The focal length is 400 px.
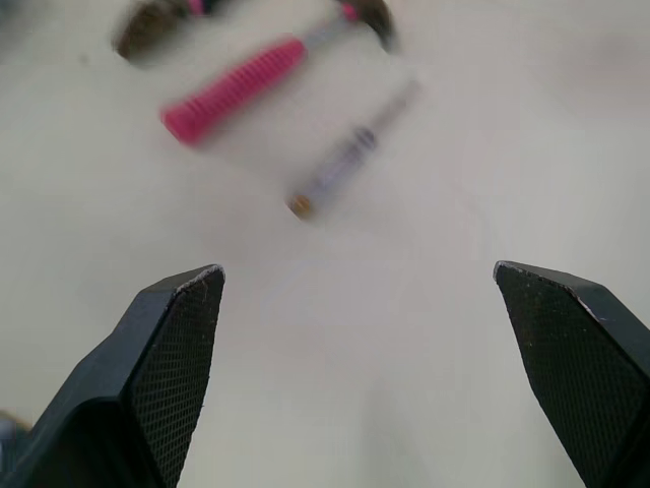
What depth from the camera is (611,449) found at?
0.062 metres

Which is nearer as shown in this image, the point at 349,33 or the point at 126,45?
the point at 126,45

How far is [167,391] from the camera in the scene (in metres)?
0.066

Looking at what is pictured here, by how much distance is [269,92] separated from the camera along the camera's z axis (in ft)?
0.795

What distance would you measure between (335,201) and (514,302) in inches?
5.42

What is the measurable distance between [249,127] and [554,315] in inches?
7.79

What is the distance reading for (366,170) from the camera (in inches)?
9.07

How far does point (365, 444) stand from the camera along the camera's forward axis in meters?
0.156

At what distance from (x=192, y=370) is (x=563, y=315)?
72 mm

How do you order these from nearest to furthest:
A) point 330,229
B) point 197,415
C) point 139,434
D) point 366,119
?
point 139,434 → point 197,415 → point 330,229 → point 366,119

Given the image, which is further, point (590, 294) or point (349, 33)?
point (349, 33)

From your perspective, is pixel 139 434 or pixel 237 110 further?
pixel 237 110

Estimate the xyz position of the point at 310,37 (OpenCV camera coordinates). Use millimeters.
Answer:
(-12, -141, 267)

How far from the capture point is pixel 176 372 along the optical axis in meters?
0.069

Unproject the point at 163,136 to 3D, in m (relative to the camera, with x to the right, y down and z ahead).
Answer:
(-0.094, -0.062, 0.224)

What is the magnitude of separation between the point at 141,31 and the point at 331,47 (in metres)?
0.119

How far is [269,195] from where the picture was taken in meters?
0.217

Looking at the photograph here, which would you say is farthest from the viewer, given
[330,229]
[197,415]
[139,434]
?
[330,229]

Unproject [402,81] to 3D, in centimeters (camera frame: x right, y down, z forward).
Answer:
(5.0, -10.9, 26.4)

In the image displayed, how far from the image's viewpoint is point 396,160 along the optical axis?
23.7cm

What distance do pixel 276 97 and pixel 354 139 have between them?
5.5 cm

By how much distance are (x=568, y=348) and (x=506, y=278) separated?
26mm

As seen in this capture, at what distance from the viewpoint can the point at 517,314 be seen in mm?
92
